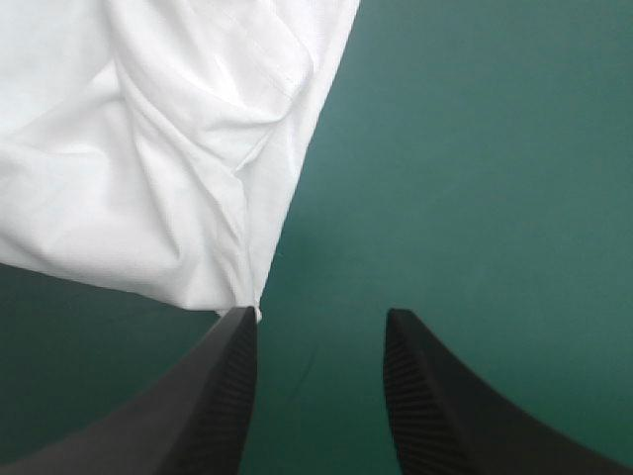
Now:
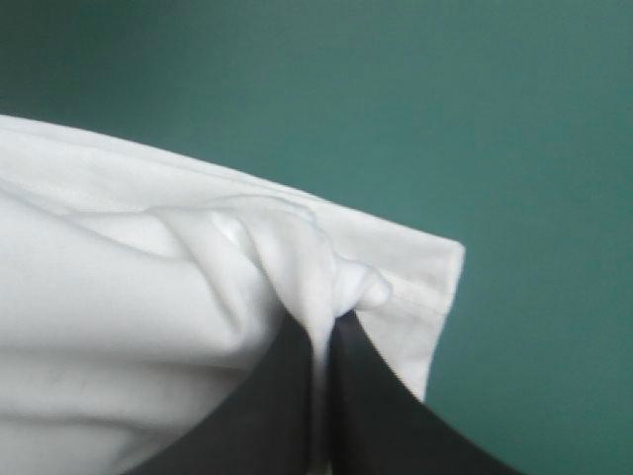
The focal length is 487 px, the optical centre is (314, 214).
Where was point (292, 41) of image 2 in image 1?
out of view
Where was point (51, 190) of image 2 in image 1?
out of view
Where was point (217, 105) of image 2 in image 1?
out of view
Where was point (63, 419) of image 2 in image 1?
out of view
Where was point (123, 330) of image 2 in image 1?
out of view
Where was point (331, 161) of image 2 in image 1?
out of view
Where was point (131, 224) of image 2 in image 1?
out of view
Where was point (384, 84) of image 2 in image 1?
out of view
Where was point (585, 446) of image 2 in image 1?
out of view
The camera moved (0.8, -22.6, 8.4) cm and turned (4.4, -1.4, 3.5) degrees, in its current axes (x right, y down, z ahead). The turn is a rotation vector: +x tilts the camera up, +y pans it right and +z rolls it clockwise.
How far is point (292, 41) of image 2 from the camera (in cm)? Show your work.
Match in image 1: out of view, so can't triangulate
Depth by eye ≈ 16.5 cm
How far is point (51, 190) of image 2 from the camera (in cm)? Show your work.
Match in image 1: out of view, so can't triangulate
Depth by eye ≈ 14.5 cm
